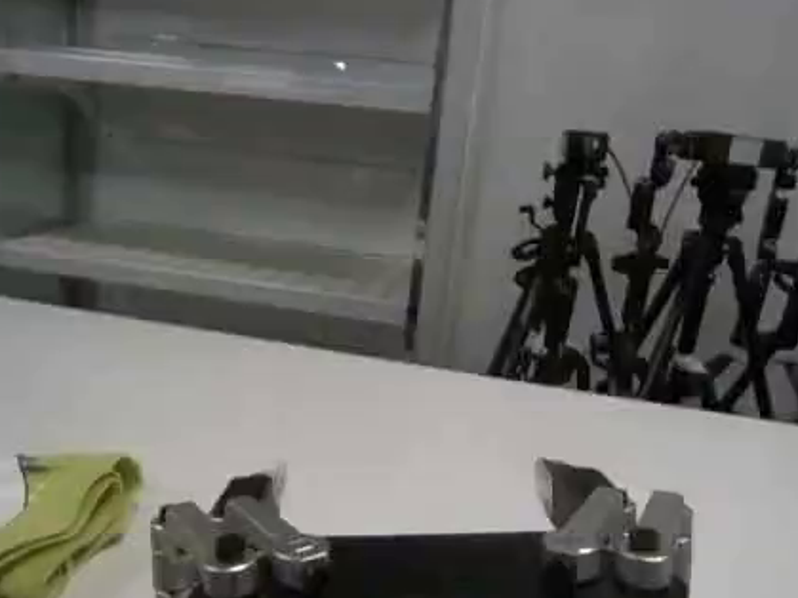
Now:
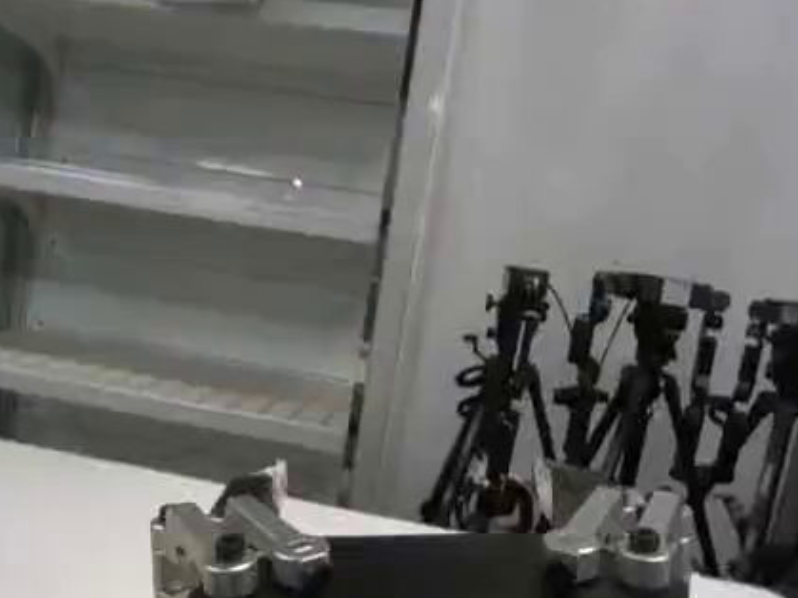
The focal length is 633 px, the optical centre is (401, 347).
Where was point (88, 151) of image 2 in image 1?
[133, 37]
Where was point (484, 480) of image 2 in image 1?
[542, 350]
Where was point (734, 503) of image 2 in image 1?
[796, 368]
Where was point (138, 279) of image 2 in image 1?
[195, 167]
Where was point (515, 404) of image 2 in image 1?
[573, 272]
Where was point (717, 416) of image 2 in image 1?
[783, 281]
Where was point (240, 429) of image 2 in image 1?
[306, 306]
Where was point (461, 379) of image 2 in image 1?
[517, 253]
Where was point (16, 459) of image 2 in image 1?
[110, 331]
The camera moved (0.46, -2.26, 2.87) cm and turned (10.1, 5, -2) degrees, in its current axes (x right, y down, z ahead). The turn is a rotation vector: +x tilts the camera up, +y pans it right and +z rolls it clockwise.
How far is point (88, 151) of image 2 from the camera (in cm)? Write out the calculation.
Match in image 1: (133, 37)
Lens distortion: small
Corrected for the turn = (133, 37) rotated by (-10.1, -5, 2) degrees = (95, 147)
Disparity in x = 95 − 88 = 7 px, too small to triangulate
Depth ≈ 148.6 cm
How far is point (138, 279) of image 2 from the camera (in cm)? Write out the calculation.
Match in image 1: (195, 167)
Lens distortion: small
Corrected for the turn = (195, 167) rotated by (-10.1, -5, 2) degrees = (145, 271)
Disparity in y = 271 − 279 = -8 px, too small to triangulate
Depth ≈ 148.0 cm
